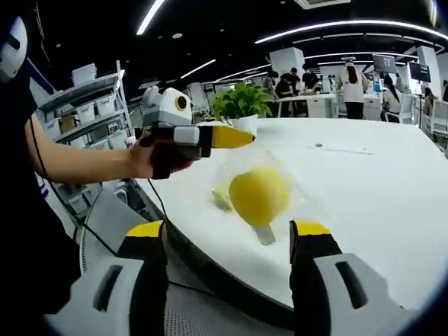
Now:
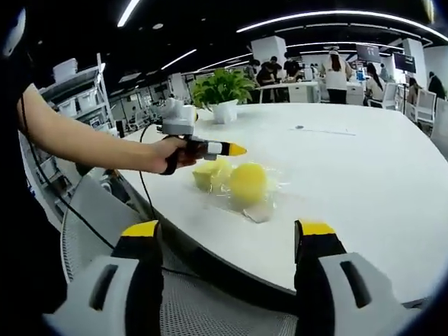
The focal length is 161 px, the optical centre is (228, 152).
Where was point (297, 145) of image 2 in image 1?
[314, 163]
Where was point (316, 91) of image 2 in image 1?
[334, 103]
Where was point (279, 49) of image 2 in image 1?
[297, 60]
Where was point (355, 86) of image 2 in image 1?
[372, 98]
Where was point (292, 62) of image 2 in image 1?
[311, 73]
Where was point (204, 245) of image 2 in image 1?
[217, 261]
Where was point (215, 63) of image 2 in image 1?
[234, 74]
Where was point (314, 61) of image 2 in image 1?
[332, 72]
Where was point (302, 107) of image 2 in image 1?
[320, 122]
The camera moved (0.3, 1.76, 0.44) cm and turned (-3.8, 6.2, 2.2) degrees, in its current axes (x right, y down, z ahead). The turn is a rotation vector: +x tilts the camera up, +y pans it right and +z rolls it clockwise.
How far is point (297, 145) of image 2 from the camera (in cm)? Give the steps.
Same point in image 1: (314, 163)
Lens distortion: too large to triangulate
Depth ≈ 50.0 cm
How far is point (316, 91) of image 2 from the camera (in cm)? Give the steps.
Same point in image 1: (334, 103)
Lens distortion: too large to triangulate
Depth ≈ 279.3 cm
